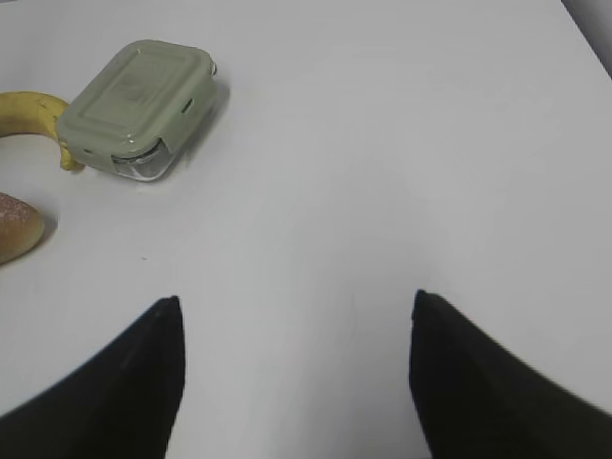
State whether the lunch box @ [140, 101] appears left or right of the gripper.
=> left
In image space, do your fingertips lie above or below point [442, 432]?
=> above
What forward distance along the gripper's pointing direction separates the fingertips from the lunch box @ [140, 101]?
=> about 12.9 in
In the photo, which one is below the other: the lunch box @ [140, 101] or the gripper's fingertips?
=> the gripper's fingertips
